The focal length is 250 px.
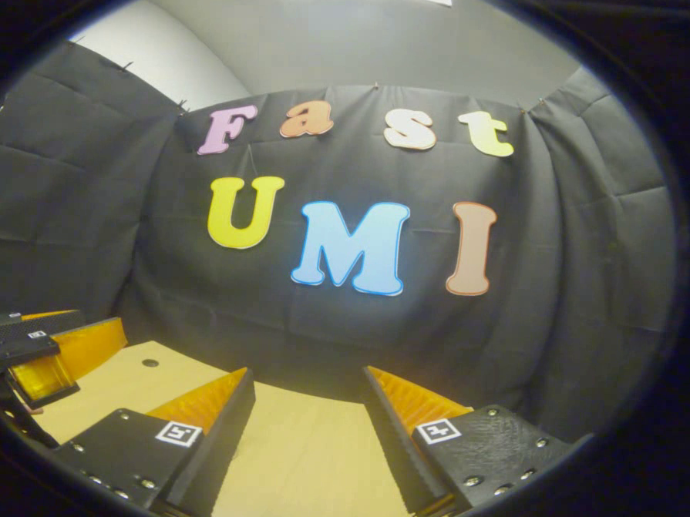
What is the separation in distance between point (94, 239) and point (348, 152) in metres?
1.150

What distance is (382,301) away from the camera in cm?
70.8

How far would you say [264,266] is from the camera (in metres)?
0.779

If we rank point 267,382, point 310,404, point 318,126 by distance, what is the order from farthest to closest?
point 318,126 → point 267,382 → point 310,404

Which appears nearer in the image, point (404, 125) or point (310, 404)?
point (310, 404)

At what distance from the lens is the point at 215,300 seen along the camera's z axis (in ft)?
2.582

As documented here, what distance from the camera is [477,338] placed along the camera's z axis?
25.85 inches

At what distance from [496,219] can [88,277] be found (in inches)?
62.82

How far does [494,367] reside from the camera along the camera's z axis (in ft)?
2.083

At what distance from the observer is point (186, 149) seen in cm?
93.1

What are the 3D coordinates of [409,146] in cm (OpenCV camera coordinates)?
(22.5, -41.8, 74.9)

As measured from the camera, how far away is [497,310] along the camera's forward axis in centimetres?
65.6

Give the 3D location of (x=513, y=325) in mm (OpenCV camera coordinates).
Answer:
(542, 214, 642)

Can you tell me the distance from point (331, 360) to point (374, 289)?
10.79 inches

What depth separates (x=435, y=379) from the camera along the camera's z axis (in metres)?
0.658

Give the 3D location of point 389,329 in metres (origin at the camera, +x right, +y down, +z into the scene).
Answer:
(0.133, 0.224, 0.693)

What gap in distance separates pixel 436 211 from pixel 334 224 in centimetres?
31.3

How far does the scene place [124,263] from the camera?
79.3cm

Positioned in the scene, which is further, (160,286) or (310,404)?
(160,286)

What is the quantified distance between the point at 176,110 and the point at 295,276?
1.265m

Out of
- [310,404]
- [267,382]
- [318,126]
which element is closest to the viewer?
[310,404]

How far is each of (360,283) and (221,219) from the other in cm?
55.5
